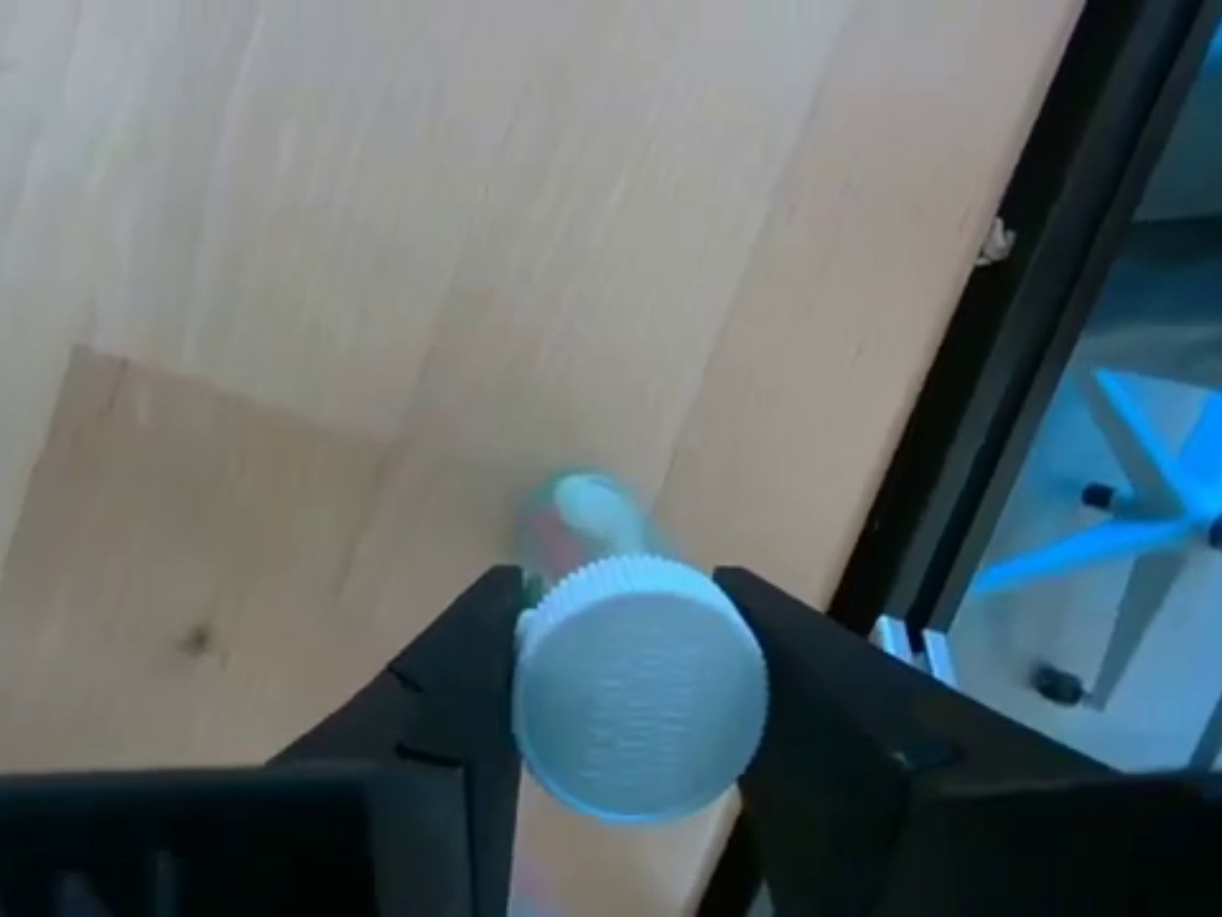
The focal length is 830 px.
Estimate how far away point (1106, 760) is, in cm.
143.9
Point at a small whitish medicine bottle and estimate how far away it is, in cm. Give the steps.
Position in the image: (642, 678)
Endpoints: (518, 646), (759, 646)
Apparent size = 759 - 518 = 241 px
True size ≈ 2.4 cm
Distance from the camera = focal length · true size / apparent size = 830 · 2.4 / 241 = 8.3 cm
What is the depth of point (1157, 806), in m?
0.036
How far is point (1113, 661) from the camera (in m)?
1.344
